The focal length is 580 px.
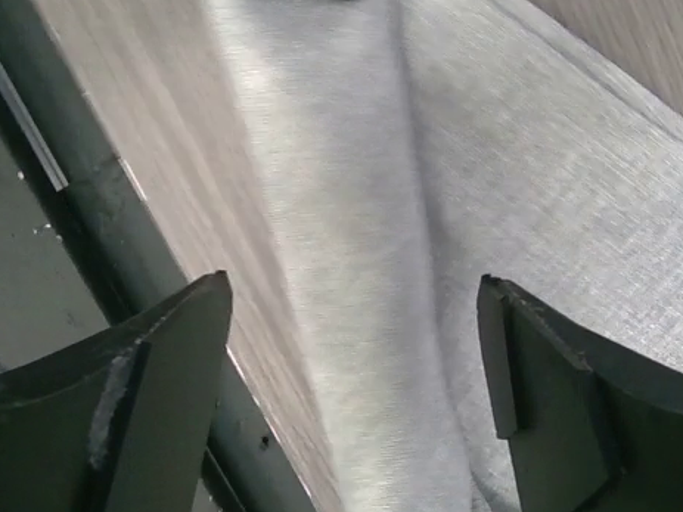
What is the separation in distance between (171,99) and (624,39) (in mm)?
157

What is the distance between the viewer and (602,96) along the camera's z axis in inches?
7.14

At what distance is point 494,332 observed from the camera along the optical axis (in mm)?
145

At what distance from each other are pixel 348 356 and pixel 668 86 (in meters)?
0.135

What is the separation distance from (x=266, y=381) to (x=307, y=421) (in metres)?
0.024

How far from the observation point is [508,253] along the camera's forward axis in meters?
0.203

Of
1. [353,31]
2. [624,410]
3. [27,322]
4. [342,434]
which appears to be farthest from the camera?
[27,322]

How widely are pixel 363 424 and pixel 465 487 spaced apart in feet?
0.155

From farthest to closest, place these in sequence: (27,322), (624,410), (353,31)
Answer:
(27,322) > (353,31) > (624,410)

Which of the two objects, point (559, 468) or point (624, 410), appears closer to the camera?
point (624, 410)

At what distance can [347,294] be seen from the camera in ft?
0.612

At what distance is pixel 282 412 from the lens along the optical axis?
0.791 feet

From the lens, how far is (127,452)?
9.1 cm

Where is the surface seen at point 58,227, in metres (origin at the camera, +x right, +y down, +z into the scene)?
(-0.115, -0.012, 0.238)

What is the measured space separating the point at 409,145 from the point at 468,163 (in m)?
0.024

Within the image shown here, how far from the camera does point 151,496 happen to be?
0.332 feet

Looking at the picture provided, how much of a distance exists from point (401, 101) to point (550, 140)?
0.052 meters

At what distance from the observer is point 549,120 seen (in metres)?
0.188

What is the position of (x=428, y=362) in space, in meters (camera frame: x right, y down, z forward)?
(0.029, 0.035, 0.194)

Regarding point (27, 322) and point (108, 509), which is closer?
point (108, 509)

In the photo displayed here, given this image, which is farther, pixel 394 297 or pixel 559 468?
pixel 394 297

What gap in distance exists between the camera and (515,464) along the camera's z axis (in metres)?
0.125

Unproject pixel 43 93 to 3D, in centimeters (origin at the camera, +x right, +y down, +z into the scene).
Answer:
(-12.0, -6.5, 23.2)
